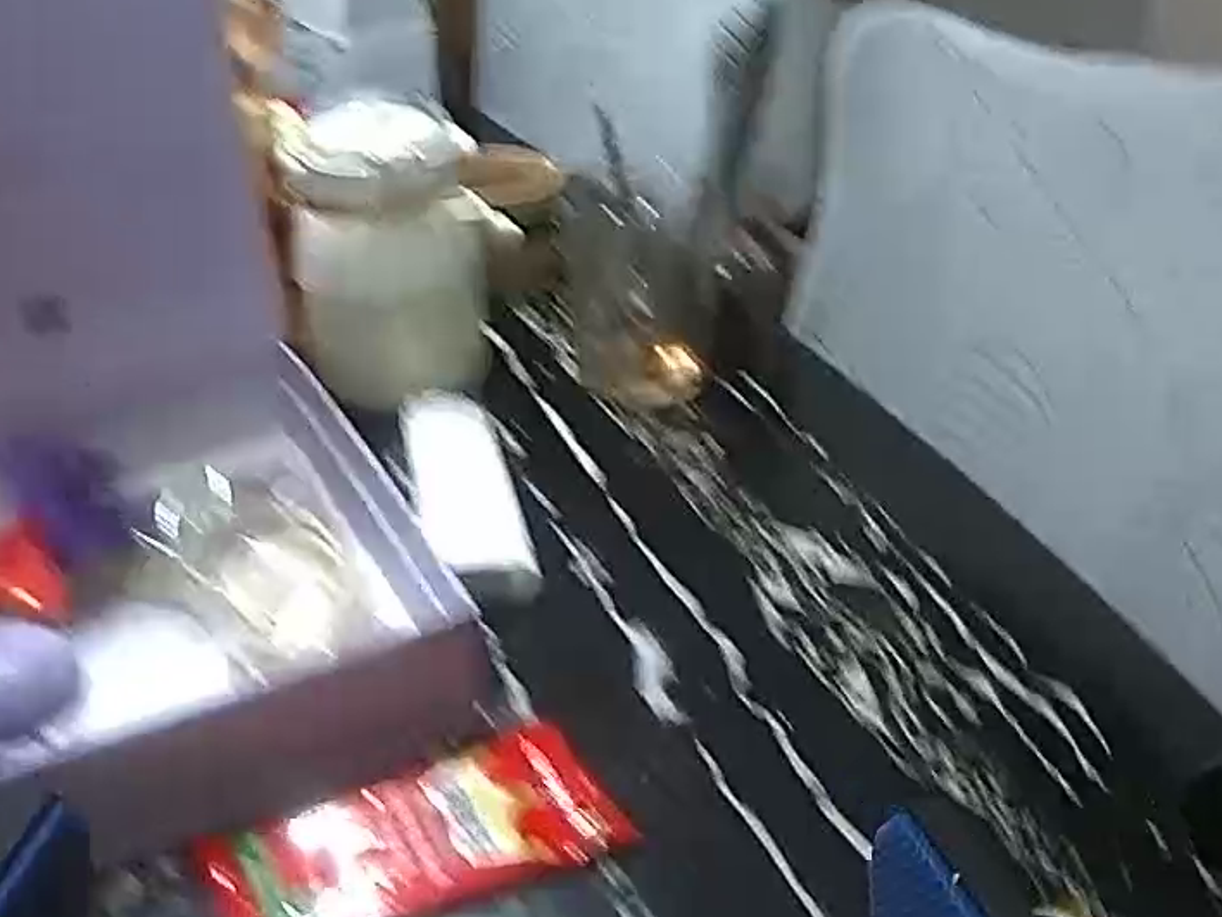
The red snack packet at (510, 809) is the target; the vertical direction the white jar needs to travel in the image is down.
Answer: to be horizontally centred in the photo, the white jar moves right.
